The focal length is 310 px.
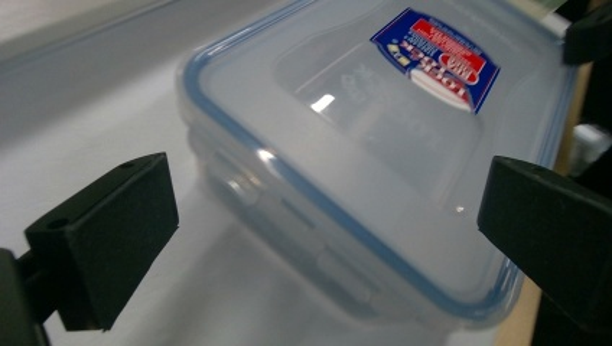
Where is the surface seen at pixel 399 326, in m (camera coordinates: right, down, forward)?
(0.042, 0.069, 0.141)

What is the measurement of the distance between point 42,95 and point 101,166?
0.052 meters

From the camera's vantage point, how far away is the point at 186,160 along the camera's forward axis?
0.157 m

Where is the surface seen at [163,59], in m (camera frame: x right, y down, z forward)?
(-0.085, -0.068, 0.186)

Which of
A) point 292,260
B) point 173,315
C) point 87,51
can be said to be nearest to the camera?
point 173,315

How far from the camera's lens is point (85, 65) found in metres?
0.170

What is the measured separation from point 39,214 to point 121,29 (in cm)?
12.0

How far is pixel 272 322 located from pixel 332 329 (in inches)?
1.04

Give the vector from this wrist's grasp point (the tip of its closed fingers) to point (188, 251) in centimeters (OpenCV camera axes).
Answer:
(-6.1, 3.2, 2.4)

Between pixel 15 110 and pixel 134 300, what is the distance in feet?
0.362

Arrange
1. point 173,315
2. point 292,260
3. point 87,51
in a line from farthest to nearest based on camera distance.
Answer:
1. point 87,51
2. point 292,260
3. point 173,315

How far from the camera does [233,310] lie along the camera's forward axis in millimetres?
129

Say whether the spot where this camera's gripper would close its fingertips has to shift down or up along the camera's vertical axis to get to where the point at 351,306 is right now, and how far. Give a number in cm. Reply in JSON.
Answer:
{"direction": "down", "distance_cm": 5.8}

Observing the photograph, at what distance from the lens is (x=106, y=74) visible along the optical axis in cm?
17.1

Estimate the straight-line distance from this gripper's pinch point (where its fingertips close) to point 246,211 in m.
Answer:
0.057

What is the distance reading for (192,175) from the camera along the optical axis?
0.154 metres

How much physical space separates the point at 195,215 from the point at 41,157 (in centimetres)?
7.4

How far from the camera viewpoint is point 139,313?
4.74 inches

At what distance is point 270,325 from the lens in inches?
5.08

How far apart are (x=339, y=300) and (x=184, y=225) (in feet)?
0.255

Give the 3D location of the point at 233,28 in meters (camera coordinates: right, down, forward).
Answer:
(-0.050, -0.100, 0.214)

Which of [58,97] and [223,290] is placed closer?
[223,290]

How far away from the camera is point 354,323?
0.137 metres

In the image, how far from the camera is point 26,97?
0.501ft

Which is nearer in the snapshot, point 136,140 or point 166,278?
point 166,278

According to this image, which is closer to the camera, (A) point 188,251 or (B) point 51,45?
(A) point 188,251

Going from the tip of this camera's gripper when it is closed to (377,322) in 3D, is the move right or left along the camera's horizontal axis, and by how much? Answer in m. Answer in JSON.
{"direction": "right", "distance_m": 0.022}
